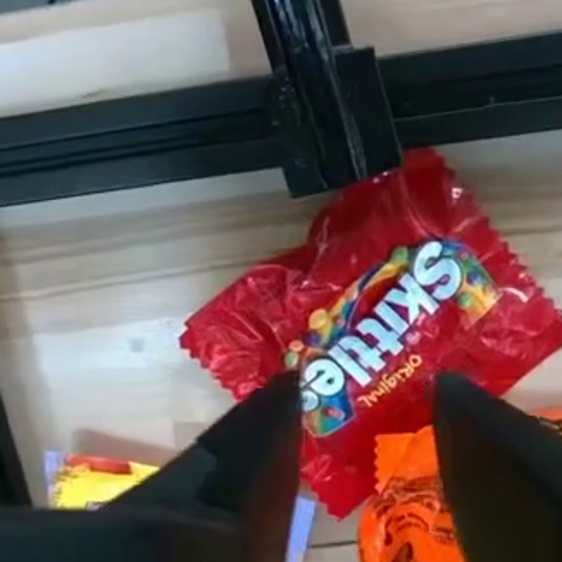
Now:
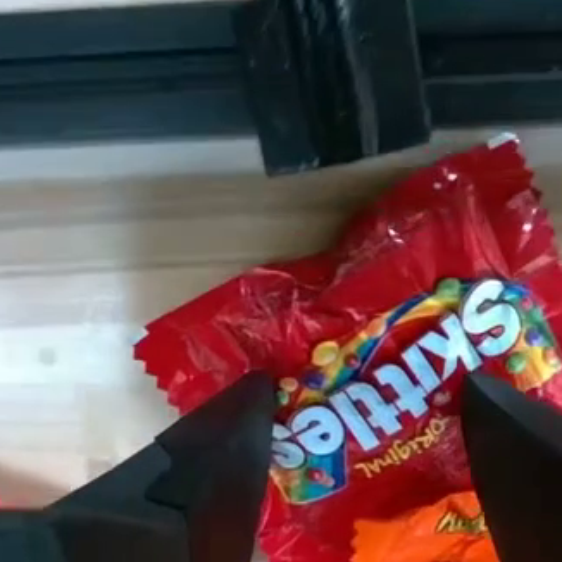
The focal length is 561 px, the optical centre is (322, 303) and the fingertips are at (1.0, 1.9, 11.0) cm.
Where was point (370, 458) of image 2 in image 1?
[367, 391]
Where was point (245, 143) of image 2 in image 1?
[266, 174]
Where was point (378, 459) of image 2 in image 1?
[373, 391]
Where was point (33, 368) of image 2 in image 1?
[124, 355]
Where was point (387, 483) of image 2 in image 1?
[384, 408]
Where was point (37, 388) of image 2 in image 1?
[129, 371]
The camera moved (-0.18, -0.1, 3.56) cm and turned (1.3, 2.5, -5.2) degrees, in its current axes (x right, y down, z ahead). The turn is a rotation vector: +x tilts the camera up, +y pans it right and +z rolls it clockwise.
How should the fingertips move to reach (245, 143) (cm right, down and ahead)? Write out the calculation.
Same point in image 1: (266, 174)
Lens distortion: small
With the camera's turn undone = (266, 174) rotated by (-1.3, -2.5, 5.2) degrees = (253, 181)
Disparity in y = 181 - 143 = 38 px
Pixels from centre = 181 - 303 = -122 px
Depth = (focal length * move down - pixels from centre * move ahead) / disparity = (561 * (-0.1) - (-122) * 3.56) / 38 = (-56.1 - (-434.32)) / 38 = 378.22 / 38 = 10.0 cm
Right of the camera = (x - centre x) * depth / focal length = (245 - 322) * 10.0 / 561 = -1.4 cm
Down from the camera = (y - centre y) * depth / focal length = (143 - 303) * 10.0 / 561 = -2.9 cm
Offset = (right, down, depth) - fingertips = (-1.4, -2.9, 10.0) - (1.0, 1.9, 11.0) = (-2.4, -4.8, -1.0) cm
Between the fingers? no
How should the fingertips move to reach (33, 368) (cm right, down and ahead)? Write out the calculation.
Same point in image 1: (124, 355)
Lens distortion: small
With the camera's turn undone = (124, 355) rotated by (-1.3, -2.5, 5.2) degrees = (91, 349)
Disparity in x = 91 - 33 = 58 px
Pixels from centre = 91 - 322 = -231 px
Depth = (focal length * move right - pixels from centre * move ahead) / disparity = (561 * (-0.18) - (-231) * 3.56) / 58 = (-100.98 - (-822.36)) / 58 = 721.38 / 58 = 12.4 cm
Right of the camera = (x - centre x) * depth / focal length = (33 - 322) * 12.4 / 561 = -6.4 cm
Down from the camera = (y - centre y) * depth / focal length = (368 - 303) * 12.4 / 561 = 1.4 cm
Offset = (right, down, depth) - fingertips = (-6.4, 1.4, 12.4) - (1.0, 1.9, 11.0) = (-7.4, -0.5, 1.4) cm
Between the fingers? no
